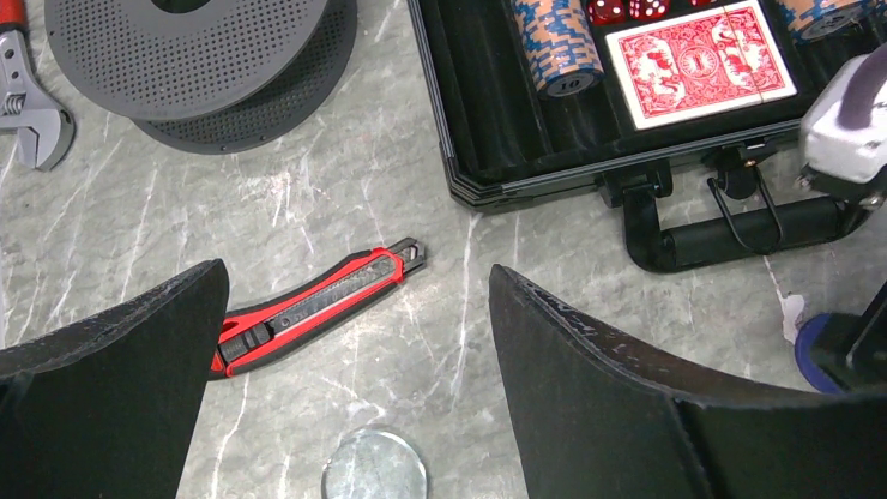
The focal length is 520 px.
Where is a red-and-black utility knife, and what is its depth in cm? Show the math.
Pixel: (271, 328)
Edges: (303, 285), (325, 332)
Apparent span = sqrt((325 - 303)^2 + (332 - 285)^2) = 52 px
Actual span ≈ 3.2 cm
Depth = focal length * actual span / apparent span = 520 * 3.2 / 52 = 32.0 cm
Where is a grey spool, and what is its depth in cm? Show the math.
Pixel: (175, 60)
Edges: (48, 37), (353, 37)
Apparent span = 353 - 48 = 305 px
Actual span ≈ 20.1 cm
Depth = focal length * actual span / apparent span = 520 * 20.1 / 305 = 34.3 cm
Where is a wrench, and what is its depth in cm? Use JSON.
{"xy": [28, 114], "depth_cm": 38.7}
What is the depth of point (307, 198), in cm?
35.5
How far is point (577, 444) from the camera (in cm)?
8.4
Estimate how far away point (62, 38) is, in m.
0.333
